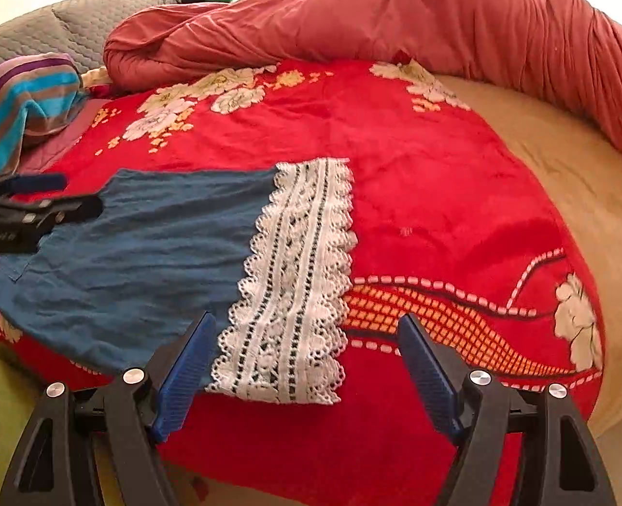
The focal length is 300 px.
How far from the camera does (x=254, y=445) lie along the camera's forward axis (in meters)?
0.143

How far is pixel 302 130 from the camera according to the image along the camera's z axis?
0.363 m

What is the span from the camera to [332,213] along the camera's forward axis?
0.698 feet

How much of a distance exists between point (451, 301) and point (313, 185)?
0.462ft

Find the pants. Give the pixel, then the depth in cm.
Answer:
[140, 256], 21.9 cm

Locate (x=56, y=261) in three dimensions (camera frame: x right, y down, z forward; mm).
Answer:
(-280, 13, 236)

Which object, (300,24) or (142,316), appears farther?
(300,24)

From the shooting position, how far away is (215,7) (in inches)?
27.13

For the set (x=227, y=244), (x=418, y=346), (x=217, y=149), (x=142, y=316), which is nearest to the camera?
(x=418, y=346)

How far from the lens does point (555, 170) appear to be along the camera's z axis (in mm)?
270

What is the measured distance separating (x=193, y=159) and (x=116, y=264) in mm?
182

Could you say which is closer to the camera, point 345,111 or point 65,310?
point 65,310

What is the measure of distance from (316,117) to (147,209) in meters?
0.260

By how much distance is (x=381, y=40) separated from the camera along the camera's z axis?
52.0 centimetres

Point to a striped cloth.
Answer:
(29, 111)

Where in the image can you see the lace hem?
(295, 290)

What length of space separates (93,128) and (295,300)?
31.02 inches

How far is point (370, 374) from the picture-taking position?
0.491 ft

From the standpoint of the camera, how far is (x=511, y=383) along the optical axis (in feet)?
0.425

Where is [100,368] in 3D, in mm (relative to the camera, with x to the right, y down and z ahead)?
(-151, 86, 163)
